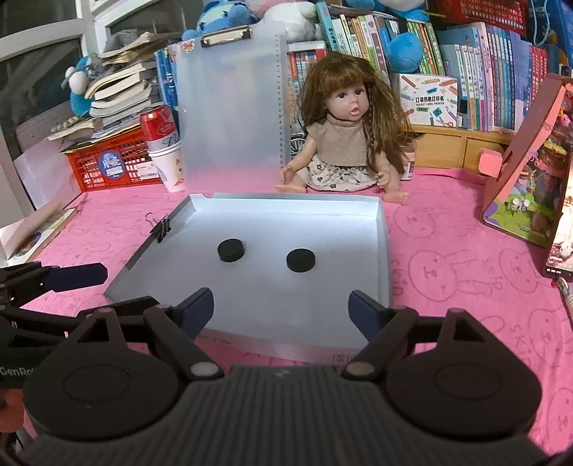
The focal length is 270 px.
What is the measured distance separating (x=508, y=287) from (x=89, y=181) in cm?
94.9

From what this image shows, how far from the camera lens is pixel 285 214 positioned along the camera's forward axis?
38.6cm

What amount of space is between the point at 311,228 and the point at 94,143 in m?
0.58

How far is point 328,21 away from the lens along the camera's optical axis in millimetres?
378

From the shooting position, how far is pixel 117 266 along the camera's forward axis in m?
0.34

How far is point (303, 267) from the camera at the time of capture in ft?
0.96

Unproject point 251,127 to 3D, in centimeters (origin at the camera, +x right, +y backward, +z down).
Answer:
(-5.6, -44.4, -17.8)

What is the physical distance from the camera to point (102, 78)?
422 millimetres

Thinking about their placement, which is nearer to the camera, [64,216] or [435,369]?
[435,369]

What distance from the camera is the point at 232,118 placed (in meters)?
0.45

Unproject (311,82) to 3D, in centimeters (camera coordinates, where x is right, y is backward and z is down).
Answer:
(4.1, -35.3, -21.7)

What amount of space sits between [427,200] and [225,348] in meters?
0.36

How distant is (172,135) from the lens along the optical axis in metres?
0.46

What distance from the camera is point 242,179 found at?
47.3 cm

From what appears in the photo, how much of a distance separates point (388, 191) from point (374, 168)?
0.04 metres

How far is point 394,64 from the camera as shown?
0.38 m

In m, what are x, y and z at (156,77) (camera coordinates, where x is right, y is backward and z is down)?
(-0.273, -0.459, -0.325)

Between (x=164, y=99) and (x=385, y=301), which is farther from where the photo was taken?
(x=164, y=99)

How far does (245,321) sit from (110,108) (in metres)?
0.56

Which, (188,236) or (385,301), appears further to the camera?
(188,236)

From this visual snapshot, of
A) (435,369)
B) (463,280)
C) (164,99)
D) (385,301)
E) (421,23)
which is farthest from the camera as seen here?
(164,99)

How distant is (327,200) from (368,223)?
0.06 meters

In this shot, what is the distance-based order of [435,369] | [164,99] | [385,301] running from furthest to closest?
[164,99] > [385,301] > [435,369]
